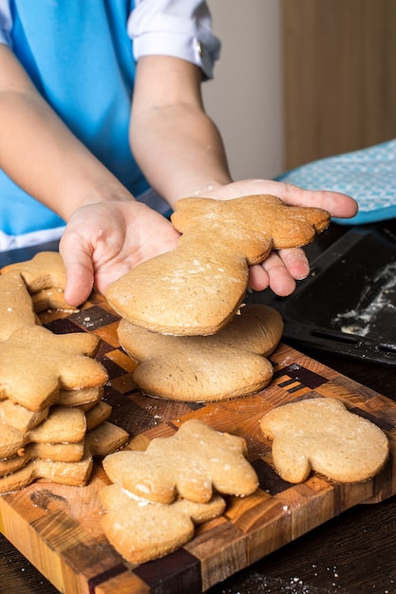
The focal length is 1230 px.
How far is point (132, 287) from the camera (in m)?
0.68
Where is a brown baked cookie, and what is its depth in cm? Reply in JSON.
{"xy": [210, 262], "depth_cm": 69.7}
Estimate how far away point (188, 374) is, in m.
0.71
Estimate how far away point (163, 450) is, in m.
0.64
